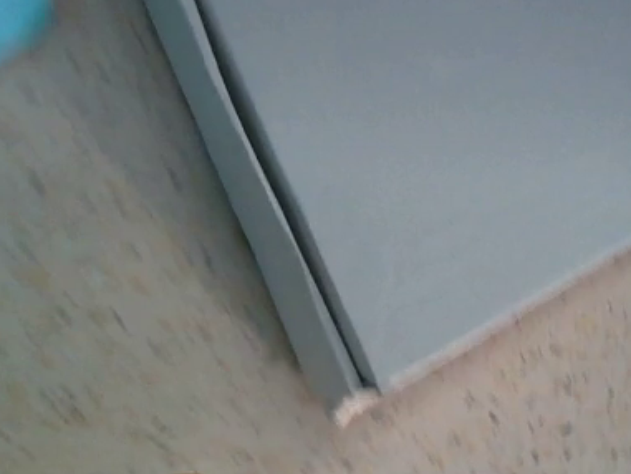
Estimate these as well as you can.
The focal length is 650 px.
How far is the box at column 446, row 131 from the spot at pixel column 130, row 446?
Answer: 12.1 cm.
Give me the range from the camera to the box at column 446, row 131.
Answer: 18.5 cm.
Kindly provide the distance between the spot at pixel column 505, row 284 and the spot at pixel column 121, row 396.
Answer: 10.9 cm.
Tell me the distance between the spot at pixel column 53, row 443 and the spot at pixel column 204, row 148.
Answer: 8.8 cm.
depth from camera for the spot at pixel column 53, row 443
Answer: 15.9 cm.
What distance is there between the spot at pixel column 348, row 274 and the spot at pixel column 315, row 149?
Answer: 3.3 cm.
